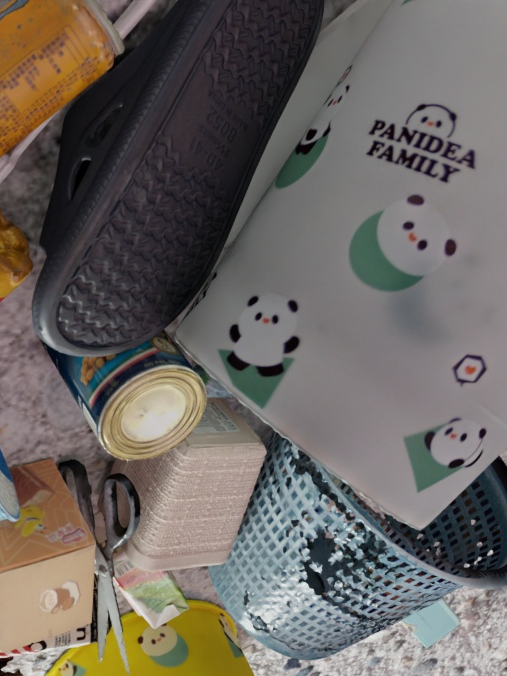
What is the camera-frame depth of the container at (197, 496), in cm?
71.4
